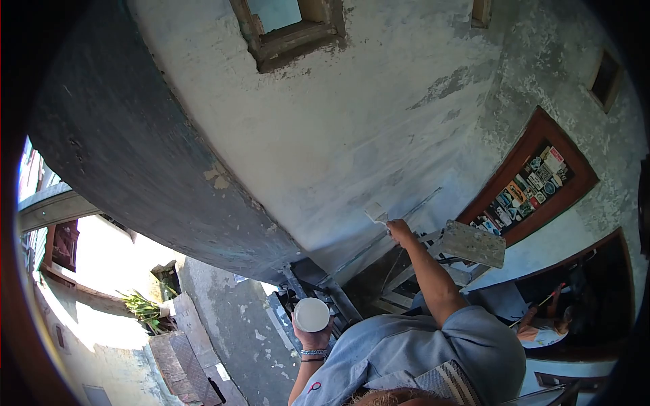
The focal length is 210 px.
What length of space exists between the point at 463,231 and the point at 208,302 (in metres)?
2.532

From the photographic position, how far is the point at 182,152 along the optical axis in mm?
226

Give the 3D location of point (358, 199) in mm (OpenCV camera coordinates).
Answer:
(78, -18, 753)

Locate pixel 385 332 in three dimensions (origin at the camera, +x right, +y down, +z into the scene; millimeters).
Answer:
(97, 257, 352)

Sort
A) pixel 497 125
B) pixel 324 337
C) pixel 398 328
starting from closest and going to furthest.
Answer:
pixel 398 328 < pixel 324 337 < pixel 497 125

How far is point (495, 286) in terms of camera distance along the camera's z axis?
4.872 ft

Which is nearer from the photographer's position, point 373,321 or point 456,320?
point 456,320

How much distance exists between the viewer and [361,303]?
184.3 centimetres

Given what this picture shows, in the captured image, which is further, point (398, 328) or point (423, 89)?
point (423, 89)

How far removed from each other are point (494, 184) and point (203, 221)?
1341 mm

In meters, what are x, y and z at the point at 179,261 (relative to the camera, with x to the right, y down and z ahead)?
(-2.033, 0.733, 2.057)

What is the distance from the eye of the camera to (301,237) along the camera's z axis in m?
0.699

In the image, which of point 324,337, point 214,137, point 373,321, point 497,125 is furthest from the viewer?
point 497,125

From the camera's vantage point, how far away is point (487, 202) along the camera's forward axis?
1.089m

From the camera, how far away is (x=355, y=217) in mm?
861

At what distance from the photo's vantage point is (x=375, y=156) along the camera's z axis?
0.600 m

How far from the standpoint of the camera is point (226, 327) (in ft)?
5.742

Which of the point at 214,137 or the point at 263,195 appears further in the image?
the point at 263,195

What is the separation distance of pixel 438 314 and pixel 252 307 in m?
2.140

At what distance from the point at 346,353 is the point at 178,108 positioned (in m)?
0.483

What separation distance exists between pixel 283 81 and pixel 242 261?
486mm

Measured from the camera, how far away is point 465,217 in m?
1.367

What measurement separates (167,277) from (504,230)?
3.641 metres
